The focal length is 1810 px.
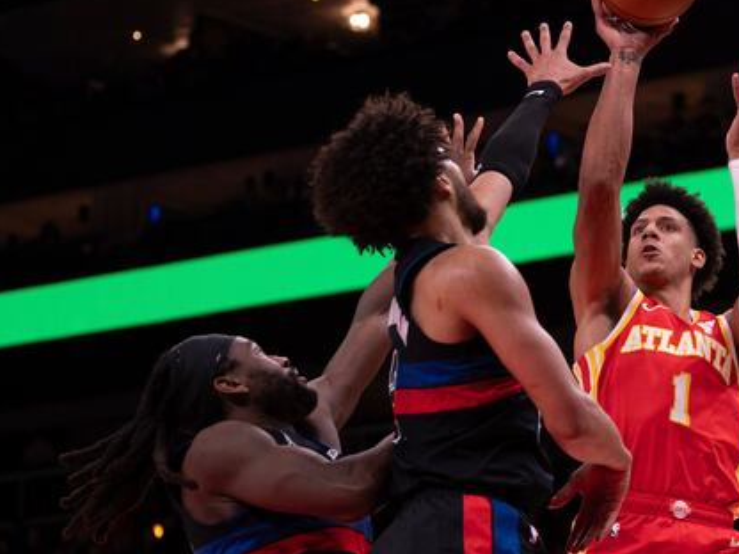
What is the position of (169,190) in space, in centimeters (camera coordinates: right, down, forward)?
(-259, -112, 2343)

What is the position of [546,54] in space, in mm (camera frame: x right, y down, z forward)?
(464, -586, 4730)

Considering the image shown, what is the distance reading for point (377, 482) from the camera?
3838 mm

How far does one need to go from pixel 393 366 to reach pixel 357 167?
0.44m

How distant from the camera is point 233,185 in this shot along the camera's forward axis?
2337 centimetres

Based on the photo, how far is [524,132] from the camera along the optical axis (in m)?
4.50

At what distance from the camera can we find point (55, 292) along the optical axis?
16.7 metres

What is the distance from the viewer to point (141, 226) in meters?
23.0

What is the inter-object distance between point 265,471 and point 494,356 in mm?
710

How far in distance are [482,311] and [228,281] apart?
12.4 metres

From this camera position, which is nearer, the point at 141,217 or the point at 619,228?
the point at 619,228

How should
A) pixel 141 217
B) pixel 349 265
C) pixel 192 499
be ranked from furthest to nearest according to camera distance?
pixel 141 217 > pixel 349 265 > pixel 192 499

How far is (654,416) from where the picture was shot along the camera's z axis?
15.4 feet

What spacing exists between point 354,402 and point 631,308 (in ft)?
2.60

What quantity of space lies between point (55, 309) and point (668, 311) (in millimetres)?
12257

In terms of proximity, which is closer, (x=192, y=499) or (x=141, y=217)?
(x=192, y=499)

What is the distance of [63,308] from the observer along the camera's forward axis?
54.5 ft

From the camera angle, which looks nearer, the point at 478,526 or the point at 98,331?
the point at 478,526

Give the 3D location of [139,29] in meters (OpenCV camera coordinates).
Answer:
(-3.01, -3.24, 23.66)

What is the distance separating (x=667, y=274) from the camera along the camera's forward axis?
503 cm

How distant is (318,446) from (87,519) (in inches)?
22.6

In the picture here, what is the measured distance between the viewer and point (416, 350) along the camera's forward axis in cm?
365

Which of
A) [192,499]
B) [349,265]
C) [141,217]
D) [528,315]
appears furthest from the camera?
[141,217]
